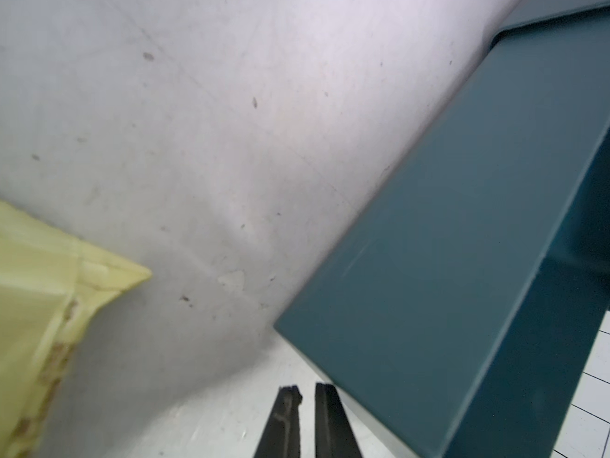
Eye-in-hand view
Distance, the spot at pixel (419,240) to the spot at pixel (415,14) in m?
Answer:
0.086 meters
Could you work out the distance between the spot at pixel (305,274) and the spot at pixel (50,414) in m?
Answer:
0.075 meters
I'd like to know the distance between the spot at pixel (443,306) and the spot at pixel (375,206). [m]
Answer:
0.048 meters
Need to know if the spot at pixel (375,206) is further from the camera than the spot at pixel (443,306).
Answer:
yes
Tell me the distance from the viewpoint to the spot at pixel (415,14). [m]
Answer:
0.122 meters
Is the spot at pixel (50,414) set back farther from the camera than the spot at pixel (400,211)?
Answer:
no
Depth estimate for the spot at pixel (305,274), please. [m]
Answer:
0.112 meters
